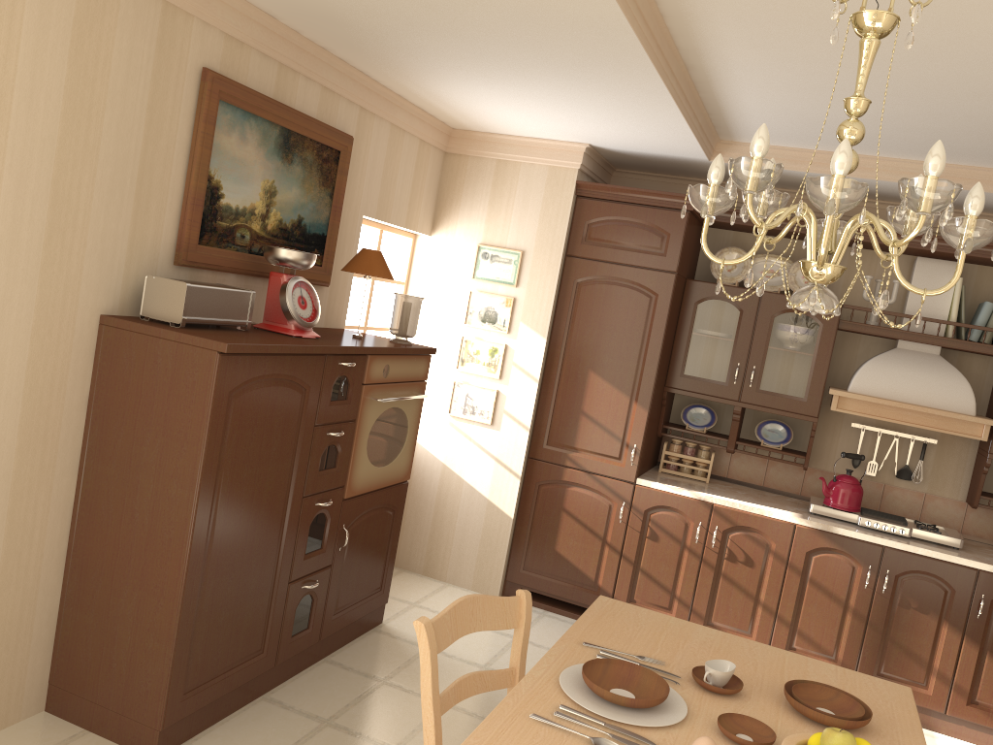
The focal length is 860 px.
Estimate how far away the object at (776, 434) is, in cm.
469.1
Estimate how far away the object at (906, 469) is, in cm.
456.3
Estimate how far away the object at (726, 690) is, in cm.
213.7
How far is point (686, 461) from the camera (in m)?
4.752
